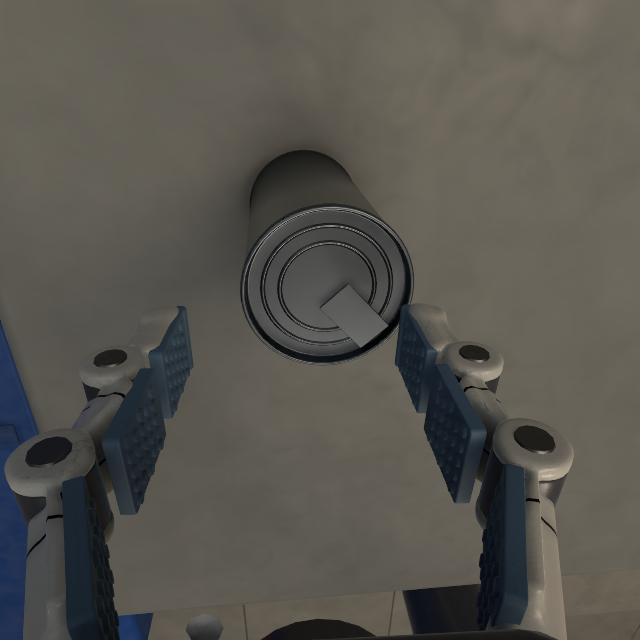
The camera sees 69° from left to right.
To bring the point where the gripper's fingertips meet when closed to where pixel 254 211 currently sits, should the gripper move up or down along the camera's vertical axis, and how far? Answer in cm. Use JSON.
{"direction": "up", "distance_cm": 5.9}

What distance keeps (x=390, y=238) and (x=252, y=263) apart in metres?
0.048

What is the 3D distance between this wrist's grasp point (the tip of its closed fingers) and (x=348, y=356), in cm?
4.4

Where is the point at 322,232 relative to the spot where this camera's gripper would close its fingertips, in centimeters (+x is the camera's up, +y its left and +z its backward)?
(4.1, -0.8, -1.8)

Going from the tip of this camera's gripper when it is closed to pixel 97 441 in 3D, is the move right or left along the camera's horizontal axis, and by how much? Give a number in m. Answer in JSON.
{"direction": "left", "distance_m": 0.040}

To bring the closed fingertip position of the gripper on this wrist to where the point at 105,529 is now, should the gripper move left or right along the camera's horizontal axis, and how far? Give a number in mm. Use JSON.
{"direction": "left", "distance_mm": 37}

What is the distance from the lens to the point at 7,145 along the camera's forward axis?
0.791 ft

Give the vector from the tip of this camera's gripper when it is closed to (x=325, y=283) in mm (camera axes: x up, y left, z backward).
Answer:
(25, -9, -27)

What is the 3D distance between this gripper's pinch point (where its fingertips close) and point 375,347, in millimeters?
47

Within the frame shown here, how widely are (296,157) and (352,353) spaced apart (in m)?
0.115

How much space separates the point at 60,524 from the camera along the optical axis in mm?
75

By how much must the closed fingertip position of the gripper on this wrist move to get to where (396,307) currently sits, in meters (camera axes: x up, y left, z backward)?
(0.016, -0.036, -0.035)

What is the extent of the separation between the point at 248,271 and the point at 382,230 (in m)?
0.048

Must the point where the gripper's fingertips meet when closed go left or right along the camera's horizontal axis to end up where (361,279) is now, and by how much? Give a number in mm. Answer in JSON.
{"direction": "right", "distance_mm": 22}

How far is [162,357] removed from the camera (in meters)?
0.121

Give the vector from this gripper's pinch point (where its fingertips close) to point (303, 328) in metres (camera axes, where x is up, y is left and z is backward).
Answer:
(0.008, -0.001, -0.035)

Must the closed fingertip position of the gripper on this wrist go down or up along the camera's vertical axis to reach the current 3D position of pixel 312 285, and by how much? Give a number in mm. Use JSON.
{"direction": "up", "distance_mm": 24}

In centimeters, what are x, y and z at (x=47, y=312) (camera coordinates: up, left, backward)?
(0.5, 16.6, -28.5)

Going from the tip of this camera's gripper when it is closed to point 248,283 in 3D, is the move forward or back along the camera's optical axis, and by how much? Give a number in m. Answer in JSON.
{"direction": "forward", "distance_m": 0.024}

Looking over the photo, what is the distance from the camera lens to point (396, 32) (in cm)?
23.4
